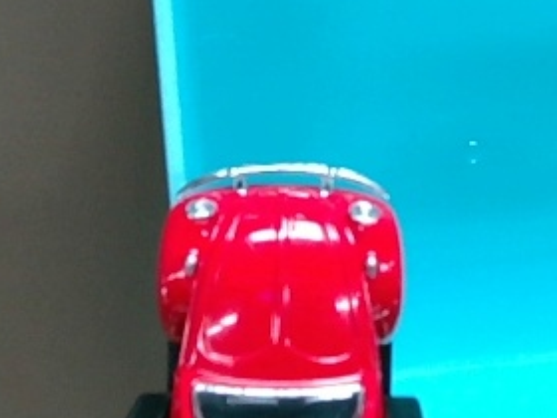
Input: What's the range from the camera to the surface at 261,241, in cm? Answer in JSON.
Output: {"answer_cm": 13.6}
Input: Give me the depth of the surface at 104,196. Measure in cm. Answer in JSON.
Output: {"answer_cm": 29.2}
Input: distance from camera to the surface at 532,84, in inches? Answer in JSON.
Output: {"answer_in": 12.1}
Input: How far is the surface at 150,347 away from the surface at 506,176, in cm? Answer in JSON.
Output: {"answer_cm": 16.2}
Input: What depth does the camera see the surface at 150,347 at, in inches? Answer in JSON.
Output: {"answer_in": 12.4}
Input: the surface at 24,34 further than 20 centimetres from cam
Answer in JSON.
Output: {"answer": true}
